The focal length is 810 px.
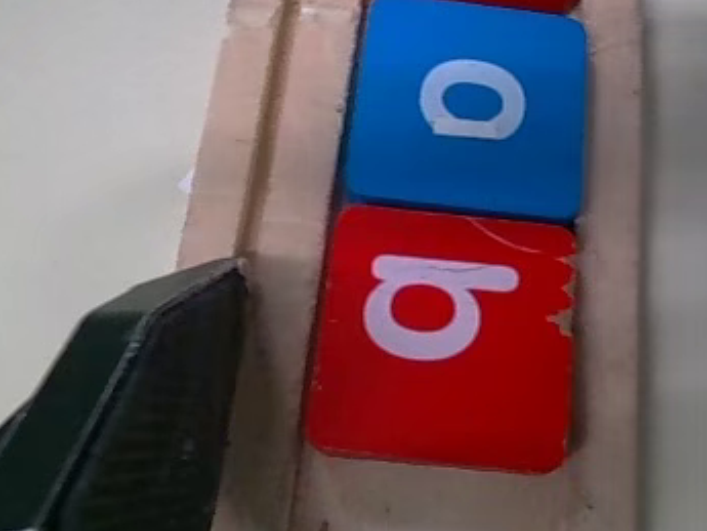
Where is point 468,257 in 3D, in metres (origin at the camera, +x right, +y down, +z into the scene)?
(0.015, -0.001, 0.103)

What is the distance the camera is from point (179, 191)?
0.13 meters

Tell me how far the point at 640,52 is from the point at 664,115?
0.036ft

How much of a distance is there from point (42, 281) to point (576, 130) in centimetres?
8.0

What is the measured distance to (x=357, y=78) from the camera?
11.7 cm

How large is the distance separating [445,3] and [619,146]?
3.3 cm

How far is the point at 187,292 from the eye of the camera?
8.5 cm

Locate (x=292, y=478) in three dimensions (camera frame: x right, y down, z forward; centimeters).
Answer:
(-0.7, 2.6, 10.1)

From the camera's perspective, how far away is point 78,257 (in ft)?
0.41

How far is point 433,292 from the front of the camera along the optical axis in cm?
10.1

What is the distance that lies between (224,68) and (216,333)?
0.05 meters

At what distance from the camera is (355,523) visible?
10.0 centimetres

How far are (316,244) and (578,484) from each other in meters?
0.05

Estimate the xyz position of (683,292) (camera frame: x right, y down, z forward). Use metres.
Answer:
(0.048, 0.004, 0.114)

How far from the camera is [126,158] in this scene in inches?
5.08

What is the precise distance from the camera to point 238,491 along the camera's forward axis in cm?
10.0

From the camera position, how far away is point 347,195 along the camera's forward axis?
10.9cm

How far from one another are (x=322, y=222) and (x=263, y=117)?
0.060 feet
